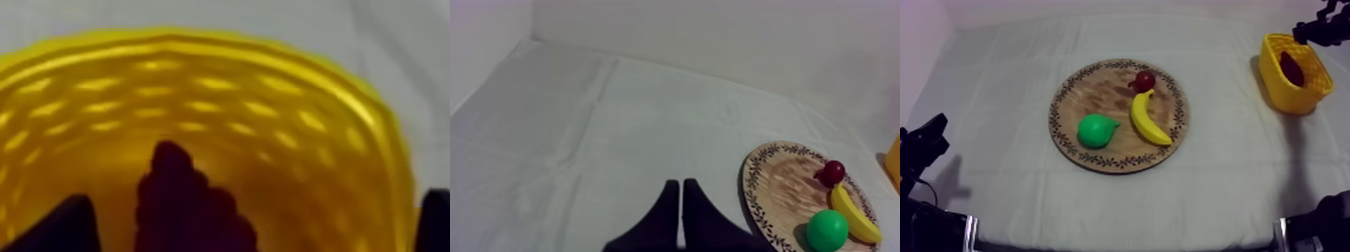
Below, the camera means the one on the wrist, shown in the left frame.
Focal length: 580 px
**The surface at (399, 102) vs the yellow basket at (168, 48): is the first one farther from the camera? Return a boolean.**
true

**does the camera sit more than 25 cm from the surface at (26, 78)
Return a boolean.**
false

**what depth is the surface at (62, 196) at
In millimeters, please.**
285 mm

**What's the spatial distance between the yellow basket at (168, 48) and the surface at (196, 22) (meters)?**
0.117 m

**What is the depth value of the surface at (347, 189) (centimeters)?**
24.5 cm

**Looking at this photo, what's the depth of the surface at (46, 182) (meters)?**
0.277 m

